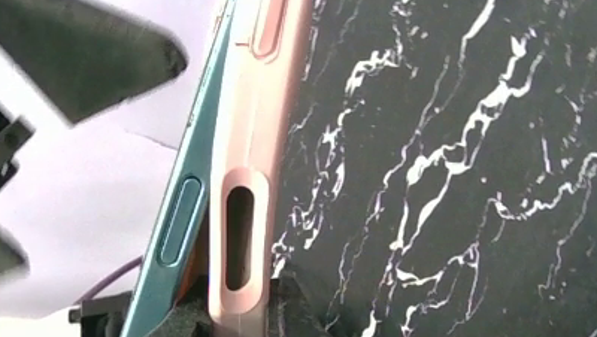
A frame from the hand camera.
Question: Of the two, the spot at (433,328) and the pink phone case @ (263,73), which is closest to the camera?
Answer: the pink phone case @ (263,73)

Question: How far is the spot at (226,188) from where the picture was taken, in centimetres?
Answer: 10.8 centimetres

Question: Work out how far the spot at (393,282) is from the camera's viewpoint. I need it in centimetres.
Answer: 40.3 centimetres

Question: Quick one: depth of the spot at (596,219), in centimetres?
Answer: 28.4 centimetres

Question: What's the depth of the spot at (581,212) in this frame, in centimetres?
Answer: 29.2 centimetres

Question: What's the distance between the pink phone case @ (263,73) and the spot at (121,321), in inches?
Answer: 16.5 inches

